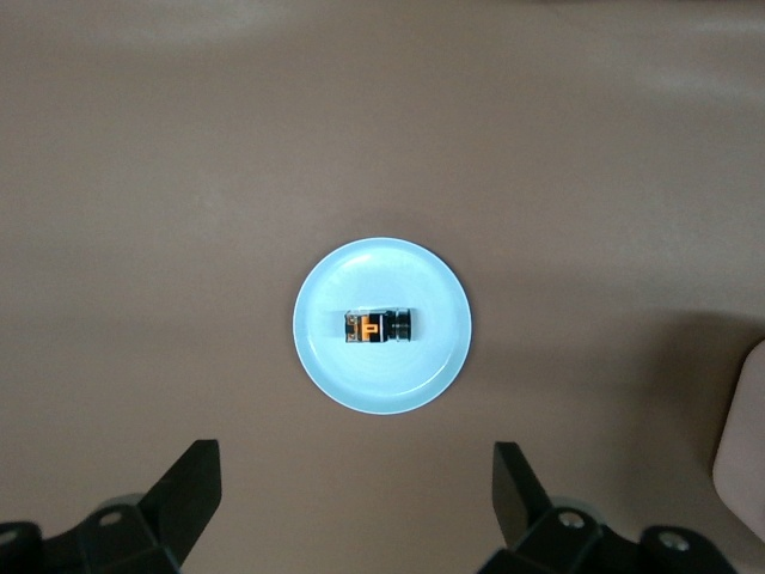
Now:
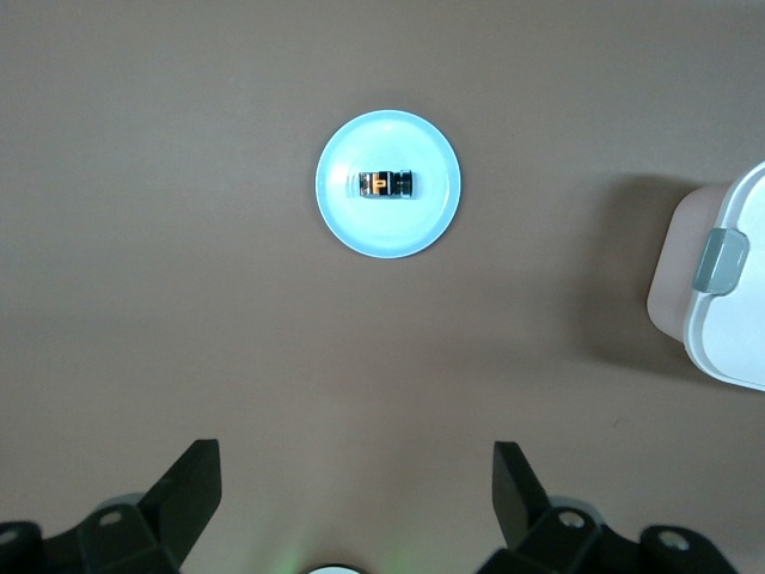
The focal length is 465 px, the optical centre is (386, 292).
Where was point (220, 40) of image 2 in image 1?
[183, 152]
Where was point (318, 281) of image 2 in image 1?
[298, 435]
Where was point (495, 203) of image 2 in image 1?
[515, 346]
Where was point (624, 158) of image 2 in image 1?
[678, 292]
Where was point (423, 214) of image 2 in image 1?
[426, 359]
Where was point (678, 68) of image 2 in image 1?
[744, 184]
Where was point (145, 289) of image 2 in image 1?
[92, 439]
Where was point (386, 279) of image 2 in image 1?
[381, 434]
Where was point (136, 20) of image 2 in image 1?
[88, 132]
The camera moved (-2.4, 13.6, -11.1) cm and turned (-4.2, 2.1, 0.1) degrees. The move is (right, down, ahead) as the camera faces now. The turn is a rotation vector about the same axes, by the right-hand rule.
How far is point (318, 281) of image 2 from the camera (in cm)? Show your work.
Same point in image 1: (298, 435)
Lens distortion: small
Without the rotation = (298, 435) rotated by (4.2, -2.1, -0.1) degrees = (282, 400)
Shift in y = 400 − 281 = 119 px
Pixels from centre = 400 − 292 = 108 px
Depth = (focal length × move down − pixels from centre × move ahead) ÷ shift = (465 × 13.6 − 108 × (-11.1)) ÷ 119 = (6324 − (-1198.8)) ÷ 119 = 7522.8 ÷ 119 = 63.2 cm
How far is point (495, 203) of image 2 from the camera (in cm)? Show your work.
Same point in image 1: (515, 346)
Lens distortion: small
Without the rotation = (515, 346) rotated by (4.2, -2.1, -0.1) degrees = (496, 311)
Shift in y = 311 − 203 = 108 px
Pixels from centre = 311 − 292 = 19 px
Depth = (focal length × move down − pixels from centre × move ahead) ÷ shift = (465 × 13.6 − 19 × (-11.1)) ÷ 108 = (6324 − (-210.9)) ÷ 108 = 6534.9 ÷ 108 = 60.5 cm
